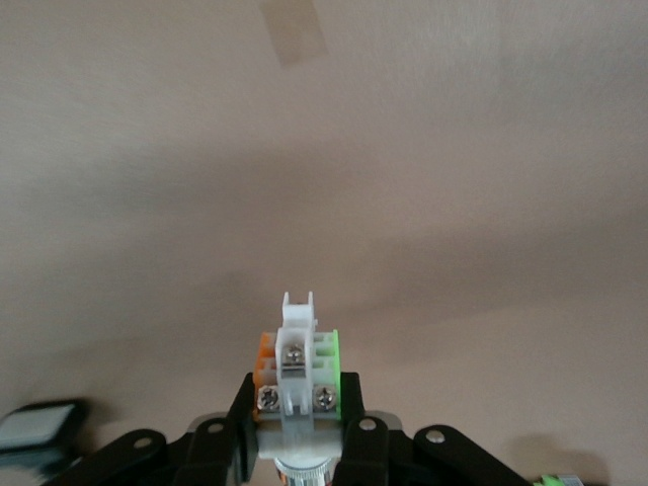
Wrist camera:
Q1. What's the depth to the surface at column 552, row 110?
A1. 19.2 cm from the camera.

Q2. Distance of the terminal block located at column 297, row 375 from the lens?
A2. Around 12.8 cm.

Q3. How far is the surface at column 150, row 88 to the surface at column 57, row 414?
A3. ~21.0 cm

